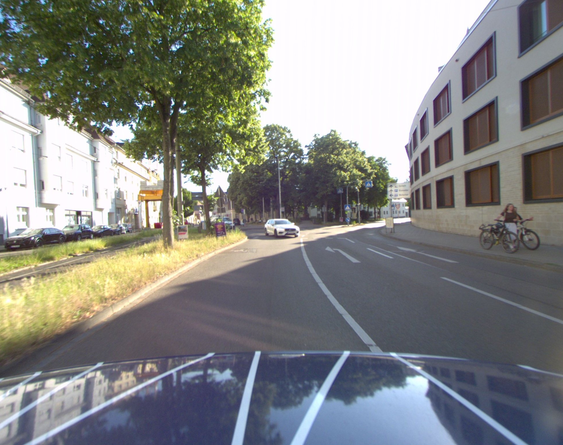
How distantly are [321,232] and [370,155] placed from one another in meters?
42.9

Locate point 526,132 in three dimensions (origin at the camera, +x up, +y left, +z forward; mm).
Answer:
(3599, -9708, 11488)

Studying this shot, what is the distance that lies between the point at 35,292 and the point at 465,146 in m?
20.2

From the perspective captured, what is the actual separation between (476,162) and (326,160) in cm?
2995

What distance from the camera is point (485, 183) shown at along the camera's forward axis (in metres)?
14.8

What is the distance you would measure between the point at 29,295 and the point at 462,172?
2004 cm

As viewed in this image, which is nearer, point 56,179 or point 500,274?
point 500,274

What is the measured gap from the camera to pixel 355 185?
45423mm

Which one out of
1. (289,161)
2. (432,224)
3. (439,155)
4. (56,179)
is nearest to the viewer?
(439,155)

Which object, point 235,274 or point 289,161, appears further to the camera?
point 289,161

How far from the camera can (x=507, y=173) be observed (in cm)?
1273

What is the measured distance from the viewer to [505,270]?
827 cm

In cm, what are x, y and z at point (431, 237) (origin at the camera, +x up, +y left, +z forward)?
(-95, -948, 1785)

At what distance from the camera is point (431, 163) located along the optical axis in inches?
856

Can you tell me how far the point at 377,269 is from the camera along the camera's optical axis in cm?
860

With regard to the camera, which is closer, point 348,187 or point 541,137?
point 541,137

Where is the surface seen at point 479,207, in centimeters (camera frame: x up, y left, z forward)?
(81, -1034, 1495)

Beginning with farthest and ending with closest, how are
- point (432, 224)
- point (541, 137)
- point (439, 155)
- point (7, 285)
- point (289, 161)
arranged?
point (289, 161), point (432, 224), point (439, 155), point (541, 137), point (7, 285)

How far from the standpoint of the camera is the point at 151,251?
10.7m

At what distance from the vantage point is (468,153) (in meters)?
15.9

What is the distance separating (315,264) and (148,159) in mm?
15020

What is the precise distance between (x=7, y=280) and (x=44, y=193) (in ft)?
71.3

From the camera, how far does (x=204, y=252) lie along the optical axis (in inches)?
445
